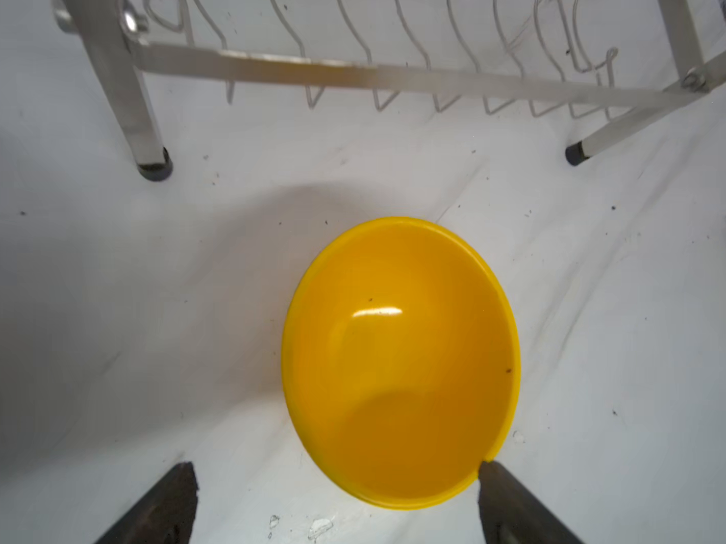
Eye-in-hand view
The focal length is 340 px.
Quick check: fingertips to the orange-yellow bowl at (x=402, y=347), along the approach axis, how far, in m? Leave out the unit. 0.102
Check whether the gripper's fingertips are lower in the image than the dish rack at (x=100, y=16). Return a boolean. true
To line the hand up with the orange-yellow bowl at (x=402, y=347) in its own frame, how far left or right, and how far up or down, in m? right by 0.039, then down by 0.029
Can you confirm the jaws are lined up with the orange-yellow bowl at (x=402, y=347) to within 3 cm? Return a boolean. false
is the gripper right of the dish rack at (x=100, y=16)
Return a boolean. true
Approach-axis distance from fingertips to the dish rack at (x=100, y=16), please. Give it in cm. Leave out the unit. 5.5
